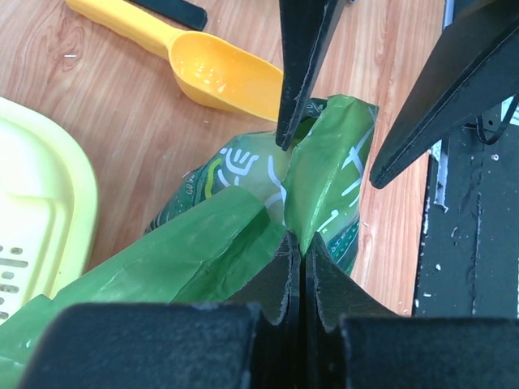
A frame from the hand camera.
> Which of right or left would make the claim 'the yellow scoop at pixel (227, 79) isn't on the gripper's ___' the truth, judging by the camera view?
Right.
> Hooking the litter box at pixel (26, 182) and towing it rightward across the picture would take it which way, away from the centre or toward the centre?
Toward the centre.
